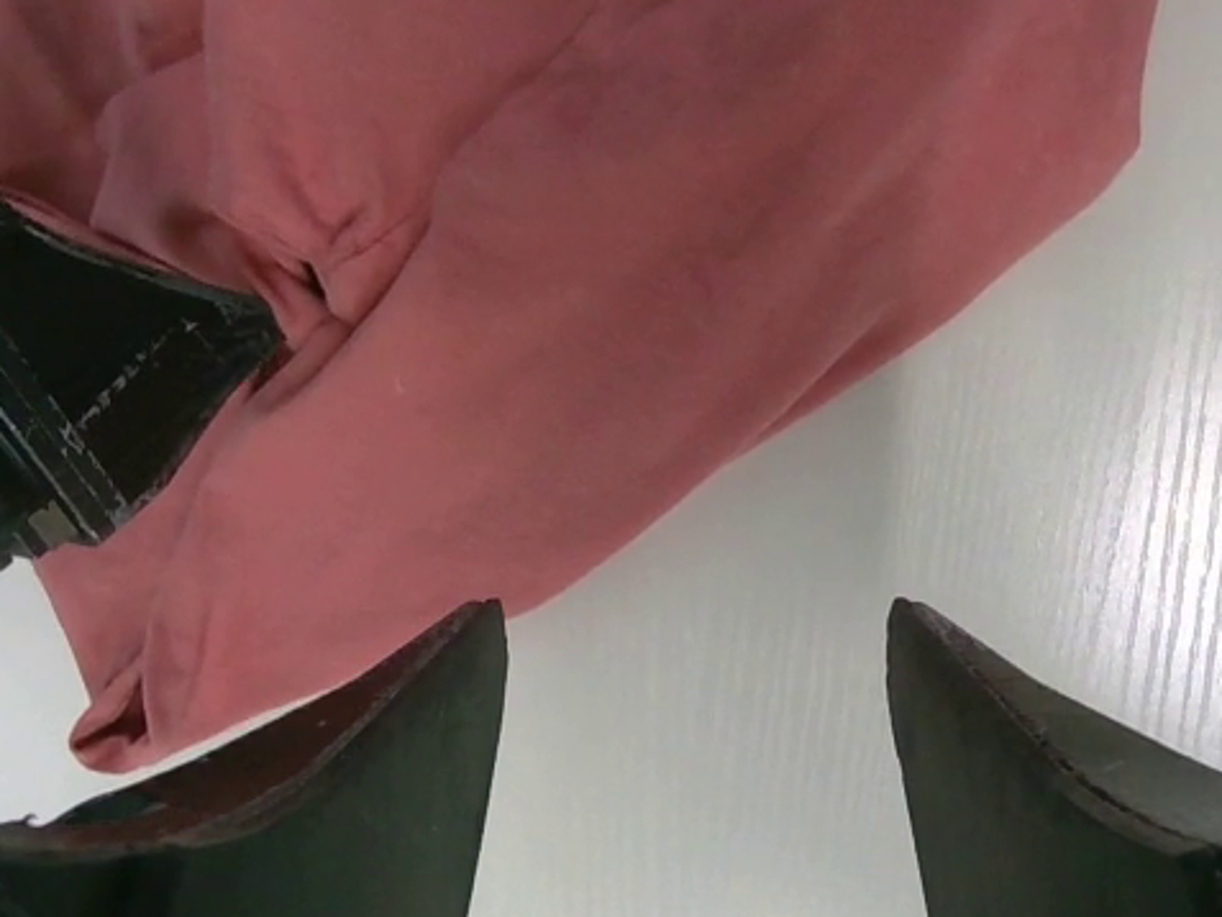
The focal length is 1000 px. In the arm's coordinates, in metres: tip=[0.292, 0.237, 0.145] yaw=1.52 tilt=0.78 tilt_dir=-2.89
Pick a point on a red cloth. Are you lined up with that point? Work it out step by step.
Red cloth: pixel (639, 224)
Where the gripper would land, going straight down: (823, 488)
Error right in the image ≈ -0.038 m
Error up in the image ≈ 0.066 m
Image right, in the arm's axes = (cos(yaw), sin(yaw)) = (cos(1.52), sin(1.52)) = (0.051, 0.999)
Image up, in the arm's axes = (-sin(yaw), cos(yaw)) = (-0.999, 0.051)
Move = error right · image right + error up · image up = -0.038 · (0.051, 0.999) + 0.066 · (-0.999, 0.051) = (-0.068, -0.035) m
Target = tip + move = (0.292, 0.237) + (-0.068, -0.035) = (0.224, 0.202) m
Distance to move = √((-0.068)² + (-0.035)²) = 0.076 m
Lined up (within 0.02 m)? 0.076 ≥ 0.02, so no
